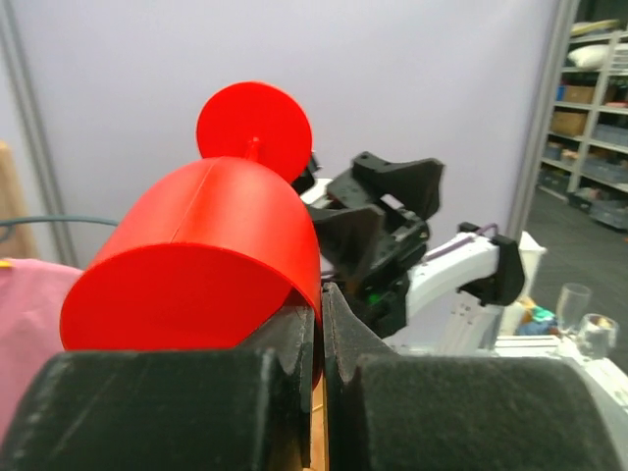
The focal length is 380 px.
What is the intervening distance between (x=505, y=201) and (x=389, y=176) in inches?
24.19

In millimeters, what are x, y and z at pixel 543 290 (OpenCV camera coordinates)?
(1599, 372, 2725)

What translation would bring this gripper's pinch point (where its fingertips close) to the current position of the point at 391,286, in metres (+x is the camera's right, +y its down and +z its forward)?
(0.074, 0.030, 0.245)

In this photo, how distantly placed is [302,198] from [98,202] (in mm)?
629

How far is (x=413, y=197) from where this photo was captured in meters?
0.350

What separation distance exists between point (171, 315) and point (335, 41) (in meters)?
0.716

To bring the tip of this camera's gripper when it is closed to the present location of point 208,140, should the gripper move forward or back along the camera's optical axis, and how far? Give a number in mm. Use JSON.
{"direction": "forward", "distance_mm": 93}

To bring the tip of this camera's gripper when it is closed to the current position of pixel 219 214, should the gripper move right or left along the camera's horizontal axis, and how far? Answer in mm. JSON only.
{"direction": "left", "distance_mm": 26}

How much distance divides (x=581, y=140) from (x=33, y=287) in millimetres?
5091

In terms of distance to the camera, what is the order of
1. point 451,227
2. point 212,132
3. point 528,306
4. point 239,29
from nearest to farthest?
point 212,132 → point 239,29 → point 451,227 → point 528,306

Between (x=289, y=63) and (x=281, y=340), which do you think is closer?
(x=281, y=340)

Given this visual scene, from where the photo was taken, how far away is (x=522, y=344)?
100.5 cm

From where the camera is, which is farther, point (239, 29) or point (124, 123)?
point (124, 123)

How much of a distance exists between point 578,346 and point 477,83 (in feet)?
2.067

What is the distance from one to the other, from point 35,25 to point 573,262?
3.630 metres

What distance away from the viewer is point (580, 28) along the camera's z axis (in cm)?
392.1

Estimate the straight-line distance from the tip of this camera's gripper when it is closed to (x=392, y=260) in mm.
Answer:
229

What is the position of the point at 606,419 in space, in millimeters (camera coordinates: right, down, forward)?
(606, 381, 800)

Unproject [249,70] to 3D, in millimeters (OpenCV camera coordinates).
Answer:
(-135, -325, 734)

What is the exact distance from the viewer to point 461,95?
767 mm

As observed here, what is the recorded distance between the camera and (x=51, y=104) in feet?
2.439

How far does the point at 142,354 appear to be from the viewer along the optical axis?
0.114 ft

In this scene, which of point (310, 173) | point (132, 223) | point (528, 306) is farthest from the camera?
point (528, 306)

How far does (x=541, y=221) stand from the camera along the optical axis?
157.44 inches

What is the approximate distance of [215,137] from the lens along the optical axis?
9.53 inches

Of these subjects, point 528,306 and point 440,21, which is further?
point 528,306

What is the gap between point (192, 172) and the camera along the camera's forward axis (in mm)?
123
